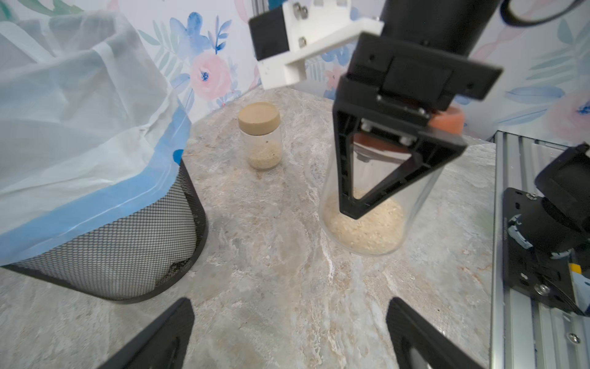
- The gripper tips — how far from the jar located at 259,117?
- My estimate: 34.0 cm.
